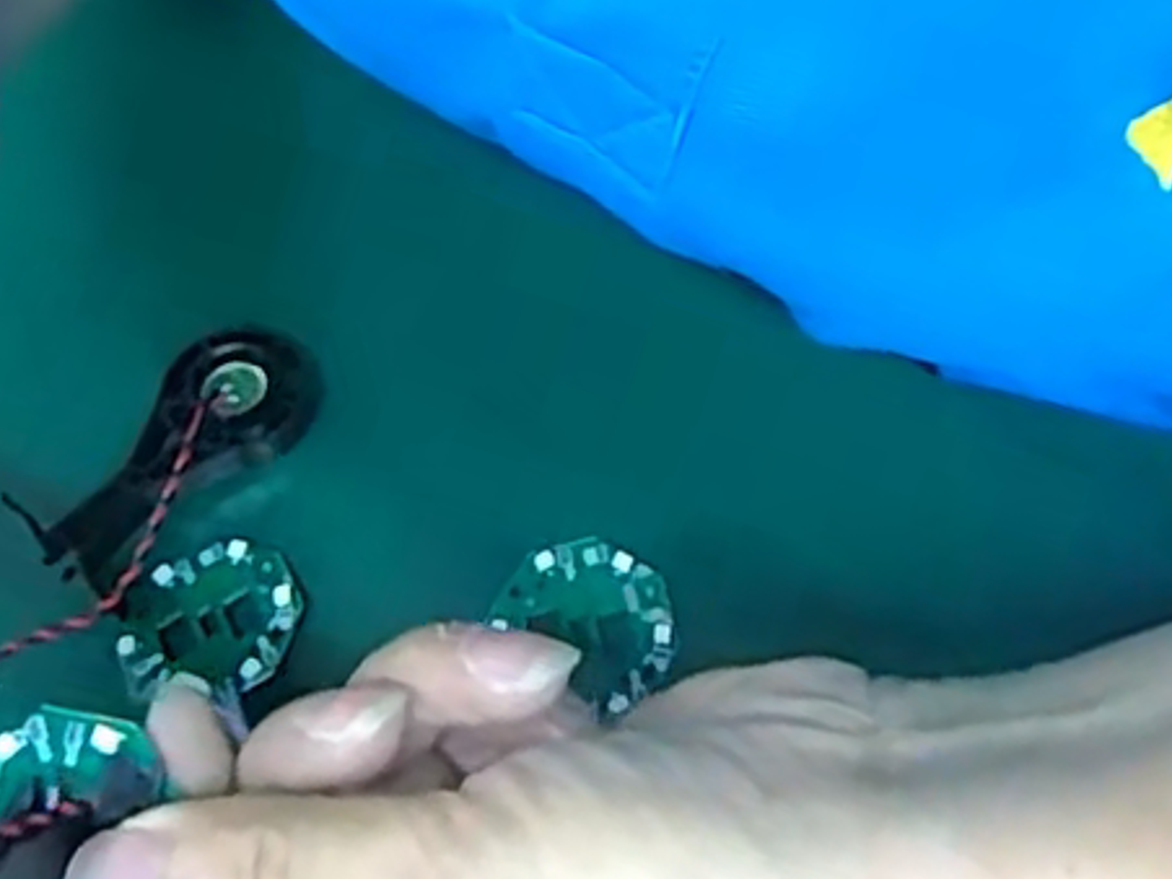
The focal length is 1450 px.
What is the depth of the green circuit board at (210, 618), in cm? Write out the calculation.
Endpoints: (121, 618), (304, 618)
Actual size ≈ 3.5 cm
Apparent size = 304 − 121 = 183 px
Distance from the camera = focal length × actual size / apparent size = 1450 × 3.5 / 183 = 27.7 cm
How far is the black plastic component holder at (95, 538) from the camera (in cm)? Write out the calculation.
Endpoints: (41, 557), (311, 353)
Actual size ≈ 6.8 cm
Apparent size = √((311 − 41)² + (557 − 353)²) = 338 px
Distance from the camera = focal length × actual size / apparent size = 1450 × 6.8 / 338 = 29.2 cm
